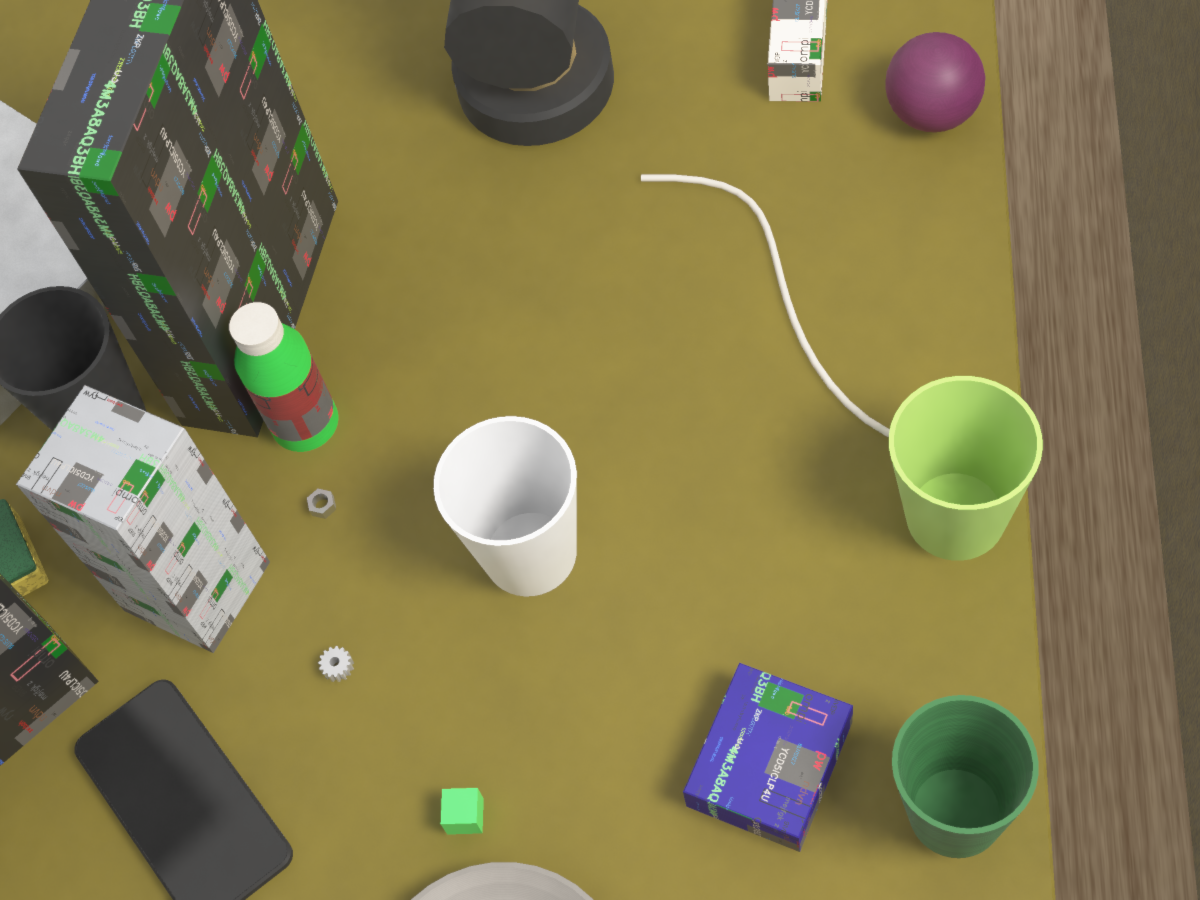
> depth from camera for the point at x=575, y=355
Its depth is about 125.7cm.
> How far into the scene is the cup @ x=60, y=352, counting from the camera?
Estimated at 124.0cm.
> The box @ x=146, y=517 — depth?
That's 105.0cm.
> Depth to the cube @ x=462, y=811, please.
Depth: 109.8cm.
> Is the point at x=599, y=648 or the point at x=1186, y=141 the nearer one?
Closer: the point at x=599, y=648
